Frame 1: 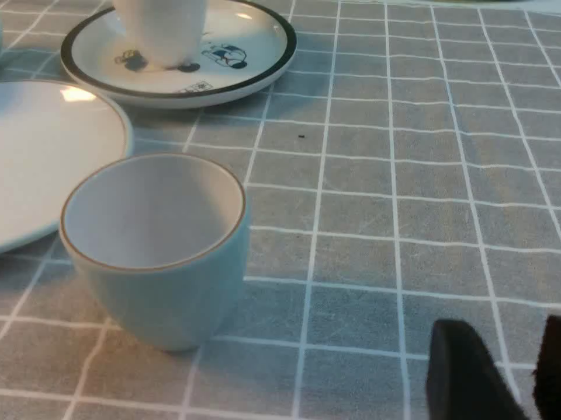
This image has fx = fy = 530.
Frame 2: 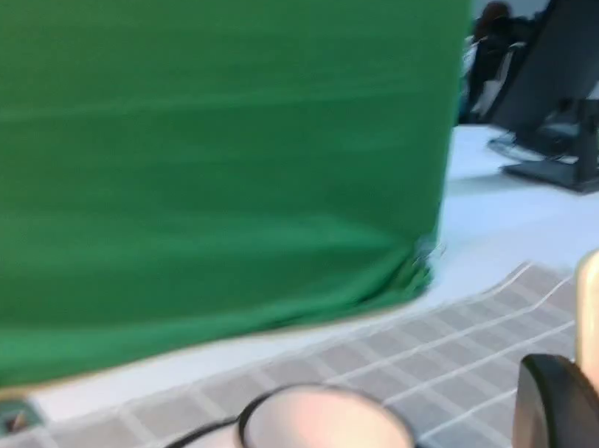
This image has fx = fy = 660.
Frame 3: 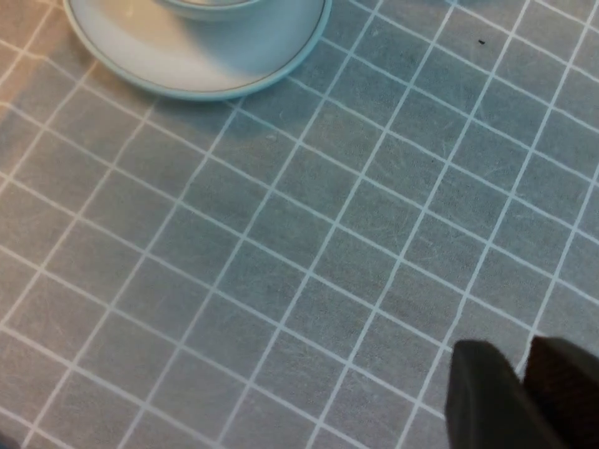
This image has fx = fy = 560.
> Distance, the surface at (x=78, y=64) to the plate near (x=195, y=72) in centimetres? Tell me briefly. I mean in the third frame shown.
Around 7.9 cm.
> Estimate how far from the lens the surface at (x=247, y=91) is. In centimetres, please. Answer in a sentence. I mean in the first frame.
The depth is 40.4 cm.
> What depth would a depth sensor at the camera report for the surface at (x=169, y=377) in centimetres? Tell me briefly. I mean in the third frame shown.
Around 34.1 cm.
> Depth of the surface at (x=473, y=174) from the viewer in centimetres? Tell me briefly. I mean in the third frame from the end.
Maybe 35.0 cm.
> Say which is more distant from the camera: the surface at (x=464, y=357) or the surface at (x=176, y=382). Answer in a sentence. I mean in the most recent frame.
The more distant is the surface at (x=176, y=382).
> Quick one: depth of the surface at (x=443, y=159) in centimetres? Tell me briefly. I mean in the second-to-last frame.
Somewhere near 62.1 cm.
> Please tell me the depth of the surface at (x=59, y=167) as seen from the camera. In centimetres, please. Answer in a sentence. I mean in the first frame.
It's 34.7 cm away.
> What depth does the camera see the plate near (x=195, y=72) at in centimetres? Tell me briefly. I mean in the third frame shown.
About 38.0 cm from the camera.
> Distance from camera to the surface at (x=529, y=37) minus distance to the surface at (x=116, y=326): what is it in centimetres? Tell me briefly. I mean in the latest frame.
Looks like 8.3 cm.
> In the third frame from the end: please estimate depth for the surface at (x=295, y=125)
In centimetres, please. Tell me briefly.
Close to 39.3 cm.
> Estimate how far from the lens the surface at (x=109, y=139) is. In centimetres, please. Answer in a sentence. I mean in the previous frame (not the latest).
The surface at (x=109, y=139) sits about 40.9 cm away.
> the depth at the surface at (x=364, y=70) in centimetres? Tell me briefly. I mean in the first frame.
Approximately 45.1 cm.
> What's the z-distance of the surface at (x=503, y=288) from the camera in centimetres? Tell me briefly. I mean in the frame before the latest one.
Approximately 68.2 cm.
